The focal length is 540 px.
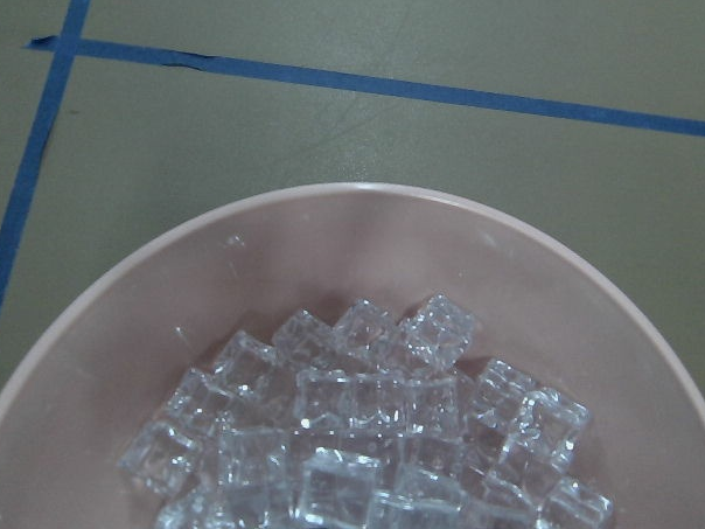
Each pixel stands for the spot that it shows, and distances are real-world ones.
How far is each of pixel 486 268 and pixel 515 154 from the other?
0.421 ft

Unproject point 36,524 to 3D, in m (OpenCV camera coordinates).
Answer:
(-0.090, 0.074, 0.153)

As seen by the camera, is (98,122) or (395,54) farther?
(395,54)

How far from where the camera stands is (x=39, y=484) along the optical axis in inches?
5.96

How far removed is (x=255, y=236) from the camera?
0.552 ft

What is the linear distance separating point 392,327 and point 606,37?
234 millimetres

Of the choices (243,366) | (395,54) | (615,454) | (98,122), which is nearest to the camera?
(615,454)

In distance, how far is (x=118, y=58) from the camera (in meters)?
0.28

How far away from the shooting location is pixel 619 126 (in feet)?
0.98

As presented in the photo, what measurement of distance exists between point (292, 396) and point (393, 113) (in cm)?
16.0

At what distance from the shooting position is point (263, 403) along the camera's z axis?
19.9cm

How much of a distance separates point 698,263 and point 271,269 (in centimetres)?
22.8

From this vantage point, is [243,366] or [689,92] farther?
[689,92]

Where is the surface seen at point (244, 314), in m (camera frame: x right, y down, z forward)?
(-0.041, 0.019, 0.205)

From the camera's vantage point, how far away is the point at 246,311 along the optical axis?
0.20 meters

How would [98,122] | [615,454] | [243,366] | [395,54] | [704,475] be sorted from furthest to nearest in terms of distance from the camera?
[395,54]
[98,122]
[243,366]
[615,454]
[704,475]

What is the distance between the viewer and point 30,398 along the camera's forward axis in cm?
13.8

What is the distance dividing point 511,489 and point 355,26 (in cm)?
24.4

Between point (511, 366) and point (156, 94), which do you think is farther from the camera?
point (156, 94)

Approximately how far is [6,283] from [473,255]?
200 mm

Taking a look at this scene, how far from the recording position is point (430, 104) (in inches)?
11.38

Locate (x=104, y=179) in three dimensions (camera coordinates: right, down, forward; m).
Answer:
(-0.117, -0.040, 0.256)

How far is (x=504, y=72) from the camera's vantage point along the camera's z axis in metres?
0.30
